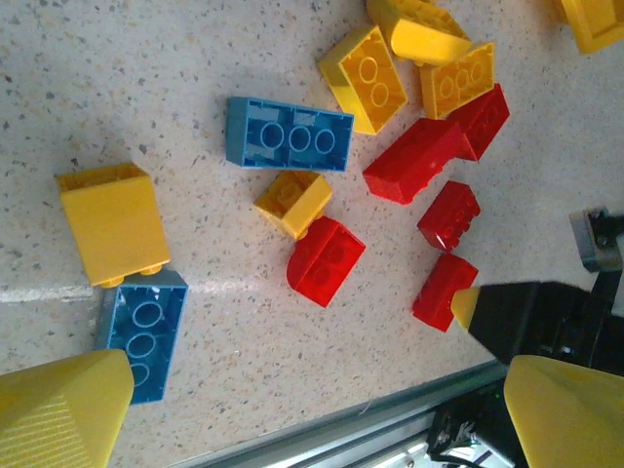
What's the extra depth of the point at (565, 77) beyond the point at (185, 196)? Give it in centimeters.
Answer:
17.9
Is the point at (170, 403) farther from the camera than the point at (494, 204)?
Answer:
nope
For this image, determine the depth of the point at (143, 49). Give it in centimeters.
Answer:
15.9
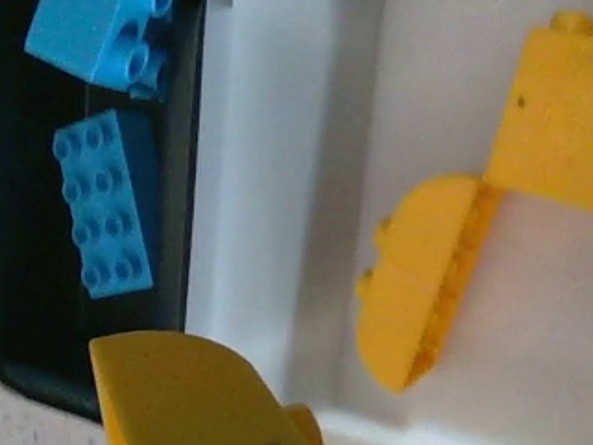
What's the extra depth of the point at (484, 316) beyond the point at (126, 28)? Give it in centimeters.
Answer:
5.2
Is the point at (540, 257) farther from the camera than the point at (106, 96)?
Answer:
nope
For this image, determine the depth of the point at (300, 298). Give it in centimeters.
Answer:
20.6
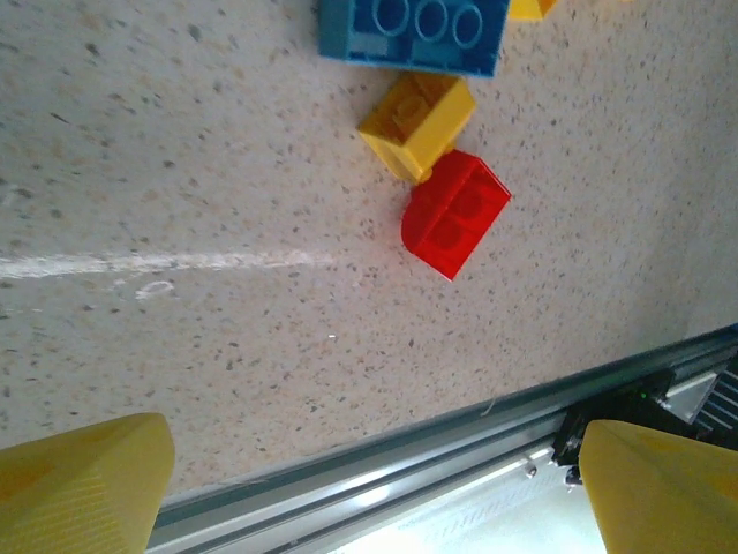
What's the extra depth of the point at (409, 515) beyond the point at (144, 35)? Give it in centimeters.
Answer:
21.0
Is the point at (326, 85) farther from the camera than the point at (322, 429)?
Answer:
nope
For this image, determine the depth of the point at (132, 399). Give it in centimeters.
Answer:
17.3
